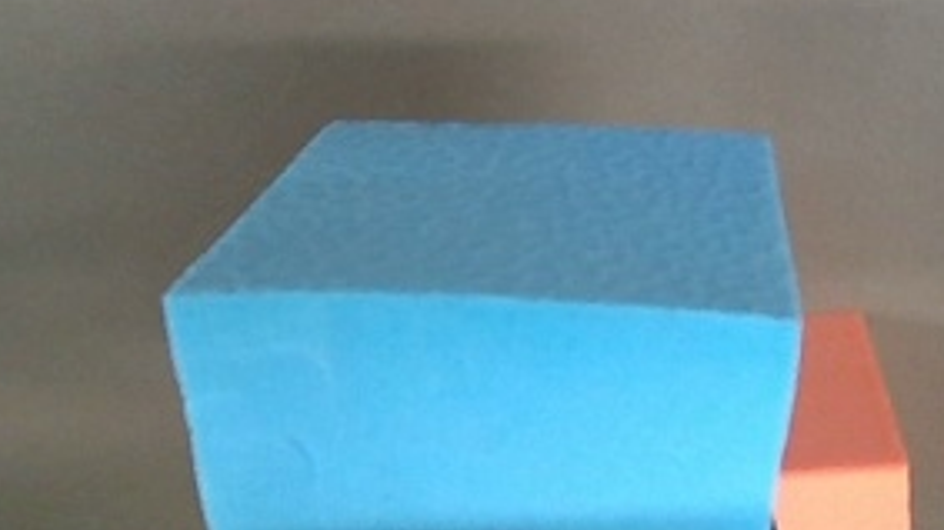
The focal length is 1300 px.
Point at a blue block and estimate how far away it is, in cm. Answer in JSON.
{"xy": [488, 358], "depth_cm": 11.7}
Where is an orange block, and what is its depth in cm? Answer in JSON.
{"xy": [842, 511], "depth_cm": 24.1}
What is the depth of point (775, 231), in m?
0.136
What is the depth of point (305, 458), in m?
0.122
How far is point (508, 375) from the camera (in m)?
0.118
